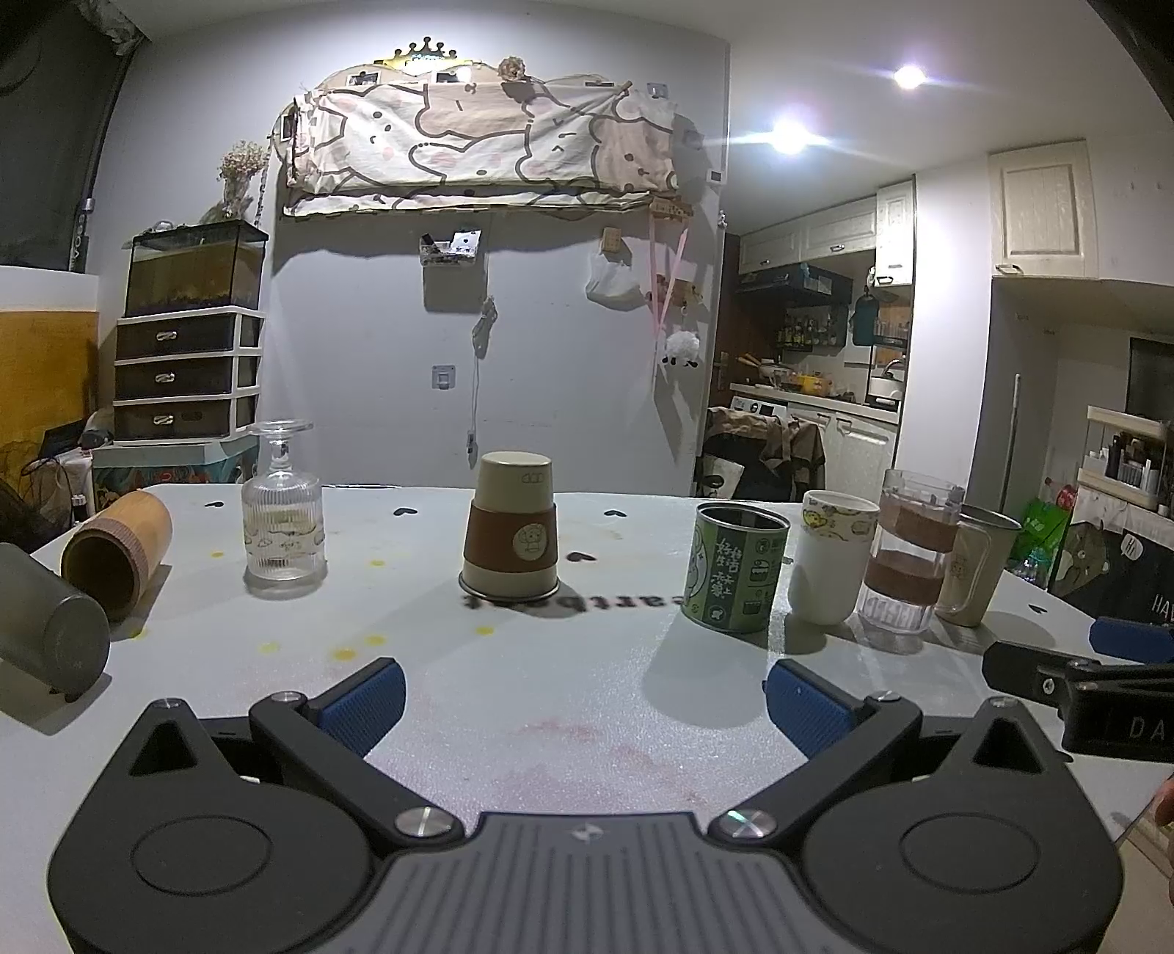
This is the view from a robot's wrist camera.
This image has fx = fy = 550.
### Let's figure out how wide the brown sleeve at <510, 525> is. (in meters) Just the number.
0.043

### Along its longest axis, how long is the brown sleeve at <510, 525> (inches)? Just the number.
2.7

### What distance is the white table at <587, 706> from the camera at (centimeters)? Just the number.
29.1

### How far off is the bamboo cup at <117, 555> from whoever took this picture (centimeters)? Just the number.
29.5

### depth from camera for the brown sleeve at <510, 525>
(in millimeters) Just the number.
398

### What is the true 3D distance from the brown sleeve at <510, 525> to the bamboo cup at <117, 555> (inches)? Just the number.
12.2

